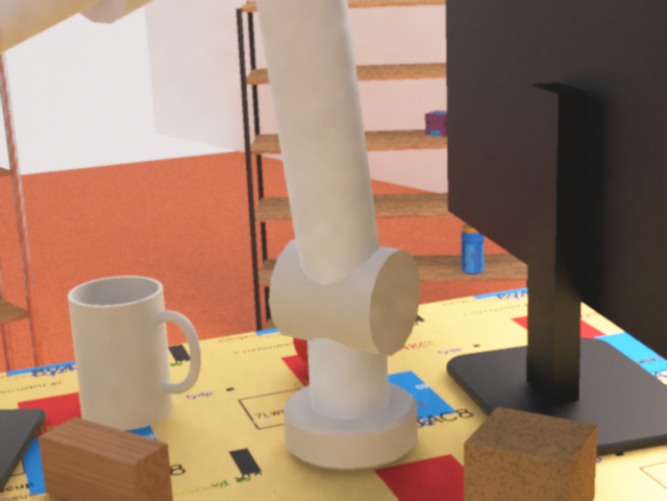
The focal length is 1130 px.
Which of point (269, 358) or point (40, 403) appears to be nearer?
point (40, 403)

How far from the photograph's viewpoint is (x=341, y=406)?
0.909 metres

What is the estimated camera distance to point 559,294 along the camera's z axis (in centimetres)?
95.1

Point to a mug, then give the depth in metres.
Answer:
[126,352], 0.969 metres

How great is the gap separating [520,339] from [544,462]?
0.379 meters

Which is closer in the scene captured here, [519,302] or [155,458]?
[155,458]

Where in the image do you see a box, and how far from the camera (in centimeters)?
[529, 458], 78.6 centimeters

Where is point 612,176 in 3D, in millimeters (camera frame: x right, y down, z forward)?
(218, -57, 884)

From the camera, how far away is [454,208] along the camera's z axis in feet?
4.063

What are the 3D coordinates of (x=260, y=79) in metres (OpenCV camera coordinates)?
(-0.188, -0.436, 2.895)

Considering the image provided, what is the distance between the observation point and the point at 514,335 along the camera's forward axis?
116.5cm

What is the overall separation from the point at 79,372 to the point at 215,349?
0.652 feet

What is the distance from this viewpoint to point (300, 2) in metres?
0.777

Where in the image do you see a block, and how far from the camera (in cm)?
[103,463], 83.7 cm

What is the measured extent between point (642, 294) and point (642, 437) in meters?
0.131

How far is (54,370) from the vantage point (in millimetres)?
1126

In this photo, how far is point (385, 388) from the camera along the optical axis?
92.3 cm

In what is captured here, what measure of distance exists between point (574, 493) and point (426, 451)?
165 mm

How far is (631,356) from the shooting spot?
43.32 inches
